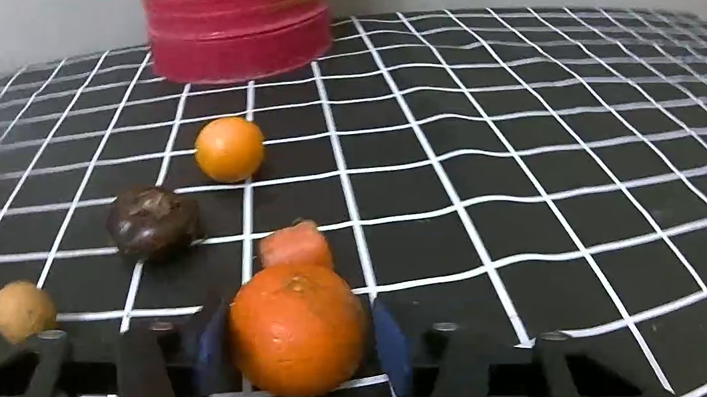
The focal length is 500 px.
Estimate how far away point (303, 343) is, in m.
0.129
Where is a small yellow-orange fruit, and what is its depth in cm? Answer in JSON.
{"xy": [230, 150], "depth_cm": 23.1}
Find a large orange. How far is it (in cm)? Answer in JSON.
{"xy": [298, 330], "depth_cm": 13.1}
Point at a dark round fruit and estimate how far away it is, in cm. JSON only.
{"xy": [153, 222], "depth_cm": 19.5}
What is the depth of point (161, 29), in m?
0.346
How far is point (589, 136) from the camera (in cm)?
25.5
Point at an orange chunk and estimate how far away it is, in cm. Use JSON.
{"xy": [297, 246], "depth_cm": 17.2}
